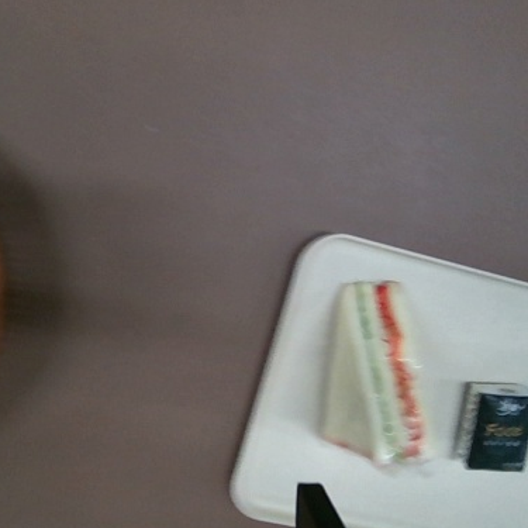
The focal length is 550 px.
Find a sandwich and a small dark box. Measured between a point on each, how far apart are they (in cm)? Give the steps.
Sandwich: at (376, 371), depth ≈ 39.8 cm
Small dark box: at (500, 427), depth ≈ 44.6 cm
Difference across the image ≈ 12.9 cm
Depth difference = 44.6 − 39.8 = 4.8 cm
Total distance = √(difference across the image² + depth difference²) = √(12.9² + 4.8²) = 13.8 cm
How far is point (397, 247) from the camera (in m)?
0.448
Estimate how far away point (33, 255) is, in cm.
43.1
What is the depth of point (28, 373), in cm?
44.8
